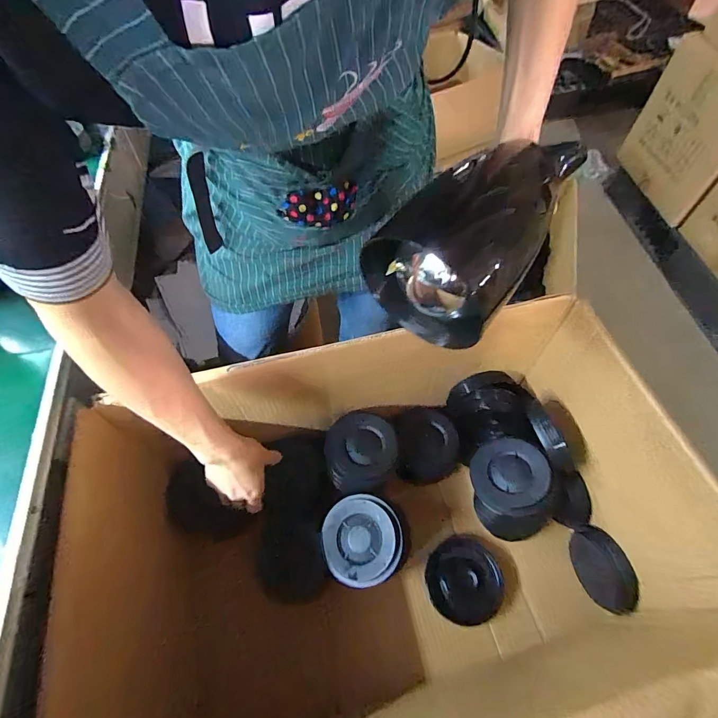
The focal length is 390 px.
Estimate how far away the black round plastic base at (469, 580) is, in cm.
66.1
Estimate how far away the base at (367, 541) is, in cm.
59.1
